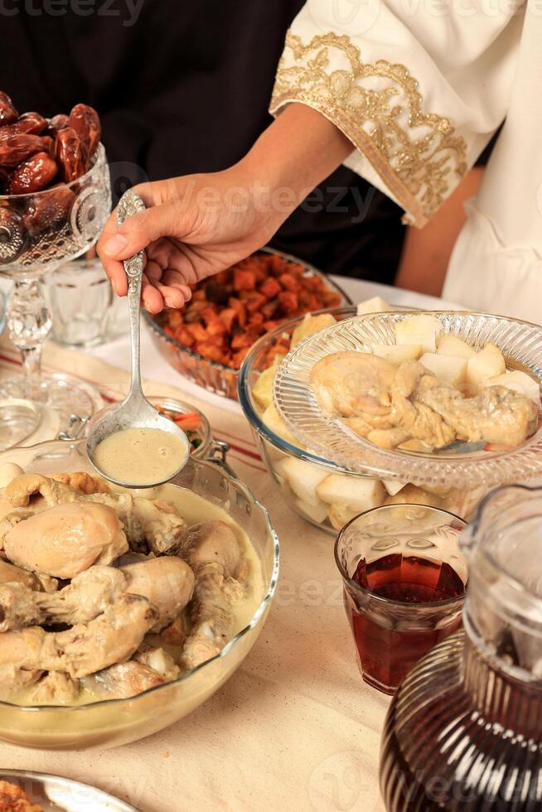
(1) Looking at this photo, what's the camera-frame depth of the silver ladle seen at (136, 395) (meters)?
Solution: 0.896 meters
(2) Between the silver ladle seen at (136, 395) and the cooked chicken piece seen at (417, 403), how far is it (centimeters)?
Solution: 21.1 centimeters
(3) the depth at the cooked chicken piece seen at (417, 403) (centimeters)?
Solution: 78.0 centimeters
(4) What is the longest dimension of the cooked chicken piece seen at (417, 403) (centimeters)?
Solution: 13.3 centimeters
